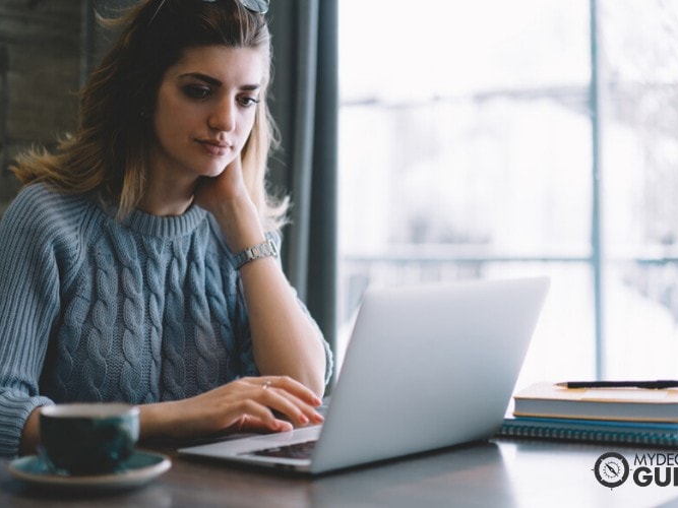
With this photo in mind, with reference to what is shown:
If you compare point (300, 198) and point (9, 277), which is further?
point (300, 198)

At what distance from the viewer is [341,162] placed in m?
3.04

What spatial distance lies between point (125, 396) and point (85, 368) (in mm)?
81

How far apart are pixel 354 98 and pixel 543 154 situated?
0.68 meters

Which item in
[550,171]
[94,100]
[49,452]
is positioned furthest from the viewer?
[550,171]

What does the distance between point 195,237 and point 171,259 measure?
0.08 meters

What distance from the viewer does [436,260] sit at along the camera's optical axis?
117 inches

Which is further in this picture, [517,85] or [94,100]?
[517,85]

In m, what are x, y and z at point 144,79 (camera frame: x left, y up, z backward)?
(0.34, 0.31, -1.66)

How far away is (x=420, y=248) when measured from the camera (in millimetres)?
2999

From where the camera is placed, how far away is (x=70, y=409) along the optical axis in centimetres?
88

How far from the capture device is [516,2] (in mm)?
2721

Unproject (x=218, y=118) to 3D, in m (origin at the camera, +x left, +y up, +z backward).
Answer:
(0.20, 0.23, -1.58)

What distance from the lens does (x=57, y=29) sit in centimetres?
326

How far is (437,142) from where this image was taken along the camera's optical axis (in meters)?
2.90

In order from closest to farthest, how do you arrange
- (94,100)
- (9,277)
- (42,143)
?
(9,277) < (94,100) < (42,143)

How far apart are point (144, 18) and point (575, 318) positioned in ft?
5.22

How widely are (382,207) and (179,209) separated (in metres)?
1.42

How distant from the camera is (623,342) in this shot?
2566 millimetres

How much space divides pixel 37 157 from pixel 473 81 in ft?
5.02

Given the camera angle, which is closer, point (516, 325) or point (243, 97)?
point (516, 325)

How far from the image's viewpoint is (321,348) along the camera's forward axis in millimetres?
1666

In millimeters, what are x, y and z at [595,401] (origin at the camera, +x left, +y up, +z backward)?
(-307, -177, -1135)
